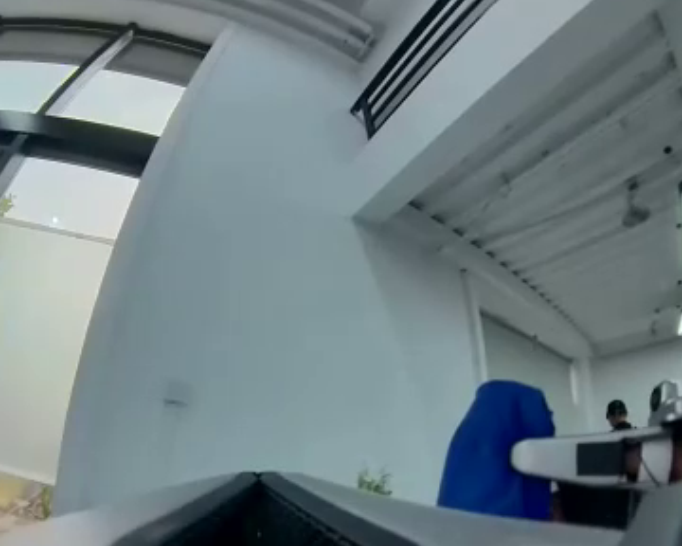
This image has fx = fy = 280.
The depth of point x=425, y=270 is 205 centimetres.
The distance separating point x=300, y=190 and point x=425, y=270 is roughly 101 centimetres.
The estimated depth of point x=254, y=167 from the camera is 152 centimetres.
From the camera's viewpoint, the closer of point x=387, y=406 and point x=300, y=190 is point x=387, y=406.
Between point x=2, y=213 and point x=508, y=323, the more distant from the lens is point x=508, y=323.
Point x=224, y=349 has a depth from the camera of 101 centimetres.
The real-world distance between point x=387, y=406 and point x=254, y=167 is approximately 145 centimetres.
